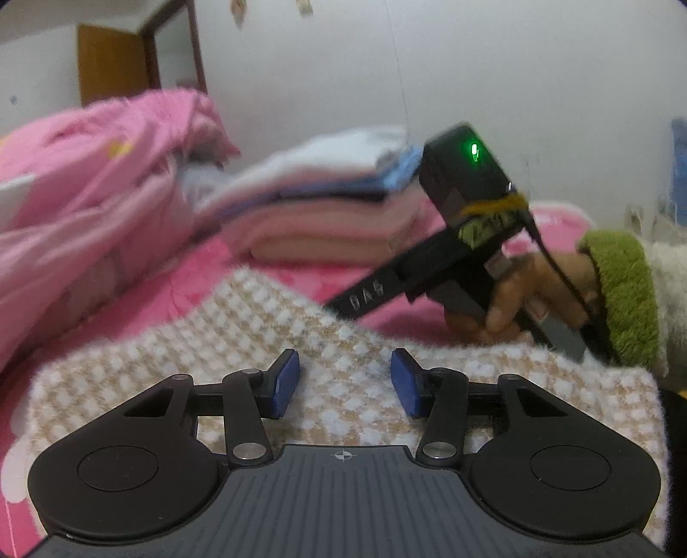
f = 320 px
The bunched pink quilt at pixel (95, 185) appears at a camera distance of 37.8 cm.
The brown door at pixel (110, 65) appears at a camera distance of 120.6 cm.
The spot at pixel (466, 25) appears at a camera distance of 77.0 cm.
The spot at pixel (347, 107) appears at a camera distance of 118.2 cm.
